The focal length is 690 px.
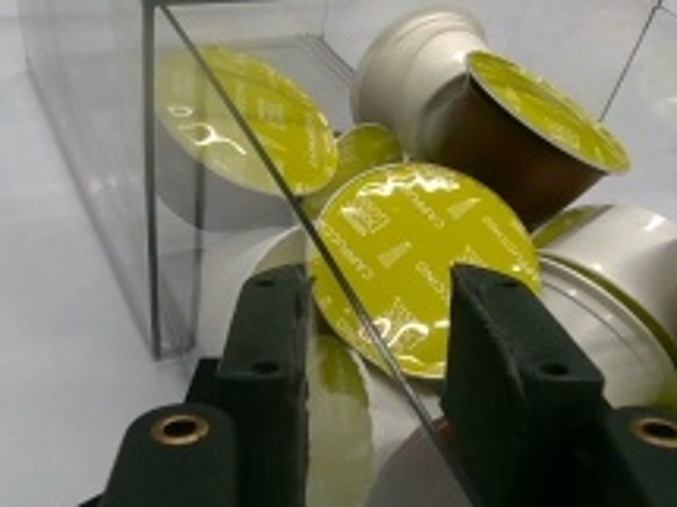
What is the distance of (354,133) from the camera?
0.684 ft

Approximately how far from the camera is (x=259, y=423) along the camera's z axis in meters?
0.075

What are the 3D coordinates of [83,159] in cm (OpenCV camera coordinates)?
(-9.0, -3.3, 23.8)

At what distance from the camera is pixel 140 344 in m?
0.209

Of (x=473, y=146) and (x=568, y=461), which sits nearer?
(x=568, y=461)

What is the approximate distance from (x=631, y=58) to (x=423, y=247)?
4.31 inches

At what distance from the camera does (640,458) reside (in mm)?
65

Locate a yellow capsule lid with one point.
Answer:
(423, 244)

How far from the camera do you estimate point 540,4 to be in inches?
8.66

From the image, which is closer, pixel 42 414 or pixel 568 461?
pixel 568 461

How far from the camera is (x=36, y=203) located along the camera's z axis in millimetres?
248

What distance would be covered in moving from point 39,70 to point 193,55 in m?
0.185

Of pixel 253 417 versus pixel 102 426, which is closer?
pixel 253 417

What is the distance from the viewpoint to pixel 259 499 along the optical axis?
0.252ft

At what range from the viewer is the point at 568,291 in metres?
0.160

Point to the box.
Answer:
(118, 143)

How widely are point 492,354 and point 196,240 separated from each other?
104 mm

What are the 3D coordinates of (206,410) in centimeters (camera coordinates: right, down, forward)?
(-1.4, 1.7, 7.1)
